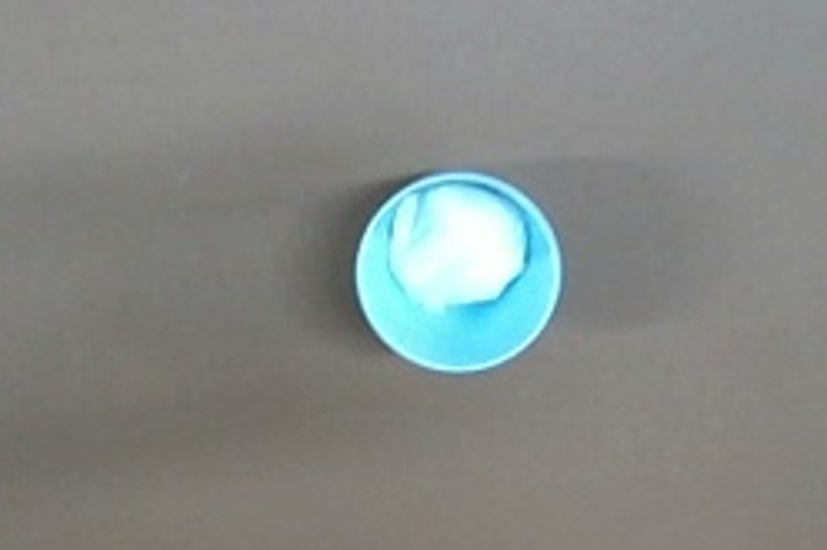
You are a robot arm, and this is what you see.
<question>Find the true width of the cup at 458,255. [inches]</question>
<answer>About 3.3 inches.</answer>
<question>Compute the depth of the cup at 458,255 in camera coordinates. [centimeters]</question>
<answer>About 54.1 centimeters.</answer>
